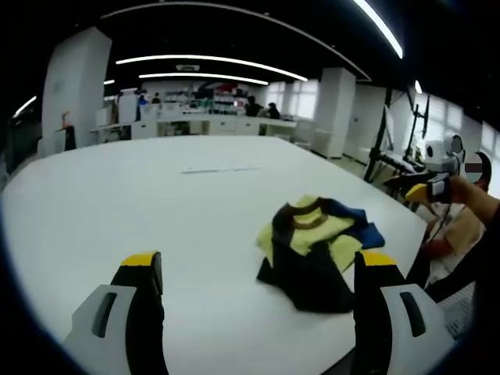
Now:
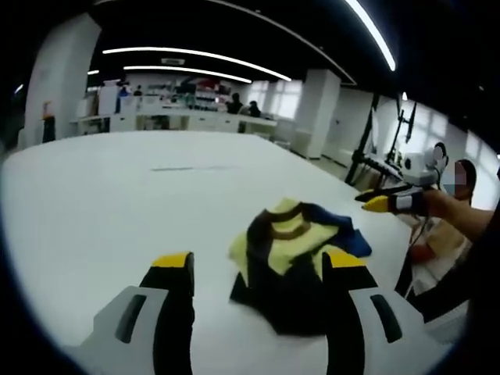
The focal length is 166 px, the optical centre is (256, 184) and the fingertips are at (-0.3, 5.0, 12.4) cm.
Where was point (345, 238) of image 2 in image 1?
[360, 230]
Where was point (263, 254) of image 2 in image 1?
[286, 240]
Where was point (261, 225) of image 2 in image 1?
[284, 217]
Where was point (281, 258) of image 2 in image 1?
[301, 244]
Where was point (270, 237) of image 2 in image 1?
[292, 228]
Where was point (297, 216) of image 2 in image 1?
[316, 209]
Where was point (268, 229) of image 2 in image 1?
[290, 221]
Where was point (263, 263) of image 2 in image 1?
[286, 247]
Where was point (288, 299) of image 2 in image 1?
[307, 279]
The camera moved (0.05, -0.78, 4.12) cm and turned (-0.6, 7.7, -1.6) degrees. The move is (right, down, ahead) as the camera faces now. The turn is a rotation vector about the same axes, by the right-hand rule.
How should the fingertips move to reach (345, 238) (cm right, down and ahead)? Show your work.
Same point in image 1: (360, 230)
Lens distortion: too large to triangulate
Depth ≈ 28.9 cm
Right of the camera ≈ 18.0 cm
Down from the camera ≈ 11.1 cm
From the fingertips = (right, down, depth) - fingertips = (18.0, 11.1, 28.9) - (-0.3, 5.0, 12.4) = (18.3, 6.1, 16.5) cm
Between the fingers? no
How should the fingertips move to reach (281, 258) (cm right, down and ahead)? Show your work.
Same point in image 1: (301, 244)
Lens distortion: small
With the camera's turn undone = (301, 244) rotated by (0.6, -7.7, 1.6) degrees = (276, 241)
Disparity in y = 241 - 258 = -17 px
Pixels from centre = 241 - 184 = 57 px
Depth = (focal length * move down - pixels from centre * move ahead) / disparity = (166 * (-0.78) - 57 * 4.12) / (-17) = (-129.48 - 234.84) / (-17) = -364.32 / (-17) = 21.4 cm
Right of the camera ≈ 3.5 cm
Down from the camera ≈ 10.3 cm
From the fingertips = (right, down, depth) - fingertips = (3.5, 10.3, 21.4) - (-0.3, 5.0, 12.4) = (3.8, 5.3, 9.0) cm
Between the fingers? no
